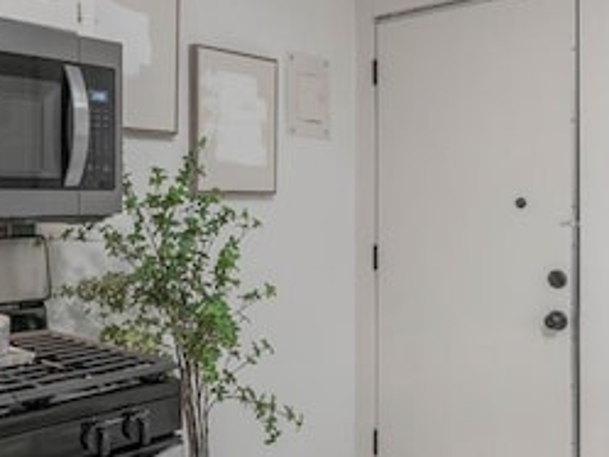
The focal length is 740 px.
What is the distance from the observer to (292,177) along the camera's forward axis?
9.55 feet

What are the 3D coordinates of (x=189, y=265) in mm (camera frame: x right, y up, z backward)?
(-316, -97, -1970)

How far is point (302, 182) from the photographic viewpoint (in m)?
2.96

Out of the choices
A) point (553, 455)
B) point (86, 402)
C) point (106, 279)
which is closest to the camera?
point (86, 402)

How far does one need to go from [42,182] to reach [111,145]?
0.63ft

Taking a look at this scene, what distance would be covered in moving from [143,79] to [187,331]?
833 mm

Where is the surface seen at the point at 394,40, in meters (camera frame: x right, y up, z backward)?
(0.36, 0.78, -3.11)

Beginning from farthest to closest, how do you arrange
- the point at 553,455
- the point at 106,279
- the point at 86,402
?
the point at 553,455 > the point at 106,279 > the point at 86,402

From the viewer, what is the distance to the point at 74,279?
82.9 inches

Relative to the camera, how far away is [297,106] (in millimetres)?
2911

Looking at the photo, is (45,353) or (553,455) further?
(553,455)

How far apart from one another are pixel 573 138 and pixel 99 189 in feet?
5.66

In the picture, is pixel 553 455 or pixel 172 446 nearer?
pixel 172 446

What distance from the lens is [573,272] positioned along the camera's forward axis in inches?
106

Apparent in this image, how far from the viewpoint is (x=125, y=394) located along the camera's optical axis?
1523 mm

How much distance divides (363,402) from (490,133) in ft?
4.05

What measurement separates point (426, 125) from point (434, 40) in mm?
336

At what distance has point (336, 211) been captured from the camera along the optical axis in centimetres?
314

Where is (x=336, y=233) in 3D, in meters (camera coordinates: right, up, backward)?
(0.12, -0.02, -3.14)

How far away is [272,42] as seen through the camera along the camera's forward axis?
2.80 metres

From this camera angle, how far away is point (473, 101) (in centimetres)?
290

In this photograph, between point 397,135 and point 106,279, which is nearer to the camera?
point 106,279

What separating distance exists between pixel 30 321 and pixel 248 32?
1349 millimetres
